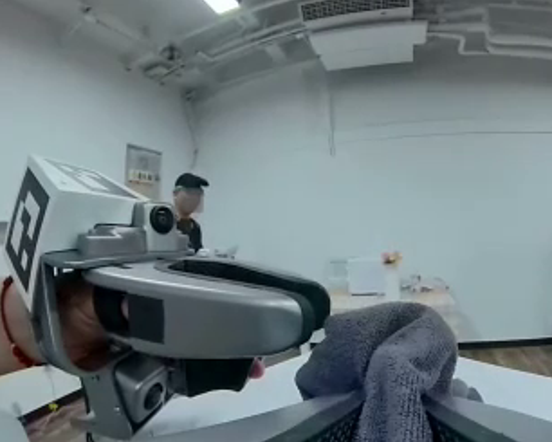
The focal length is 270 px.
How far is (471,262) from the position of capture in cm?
199.7

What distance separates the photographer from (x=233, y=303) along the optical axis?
10.6 cm

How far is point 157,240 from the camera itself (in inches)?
7.22

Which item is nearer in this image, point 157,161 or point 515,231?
point 515,231

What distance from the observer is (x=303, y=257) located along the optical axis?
2.831 m

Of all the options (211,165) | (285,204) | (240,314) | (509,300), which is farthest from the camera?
(211,165)

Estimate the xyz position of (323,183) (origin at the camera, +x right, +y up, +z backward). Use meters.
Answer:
(0.463, 0.387, -2.773)

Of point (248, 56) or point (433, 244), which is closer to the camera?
point (433, 244)

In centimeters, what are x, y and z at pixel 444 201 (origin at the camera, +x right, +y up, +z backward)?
(149.9, 22.5, -217.1)

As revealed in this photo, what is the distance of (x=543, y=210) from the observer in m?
1.673

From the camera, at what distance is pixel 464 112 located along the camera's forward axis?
2.128m

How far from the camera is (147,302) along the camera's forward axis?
11.5 cm

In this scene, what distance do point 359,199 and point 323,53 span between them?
1.407 metres

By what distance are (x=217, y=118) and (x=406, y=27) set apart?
7.786 ft

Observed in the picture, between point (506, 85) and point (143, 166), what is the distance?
3752 mm

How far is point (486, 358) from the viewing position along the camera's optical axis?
1681 mm

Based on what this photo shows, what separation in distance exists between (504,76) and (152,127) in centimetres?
367.9

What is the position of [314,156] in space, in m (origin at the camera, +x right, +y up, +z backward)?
(0.373, 0.672, -2.842)

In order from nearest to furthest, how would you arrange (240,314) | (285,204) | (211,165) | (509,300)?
(240,314), (509,300), (285,204), (211,165)

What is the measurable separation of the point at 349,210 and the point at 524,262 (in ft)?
5.836

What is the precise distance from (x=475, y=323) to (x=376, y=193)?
1600 mm

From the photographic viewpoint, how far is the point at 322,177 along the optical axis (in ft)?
9.144

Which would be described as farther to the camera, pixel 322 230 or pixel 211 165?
pixel 211 165
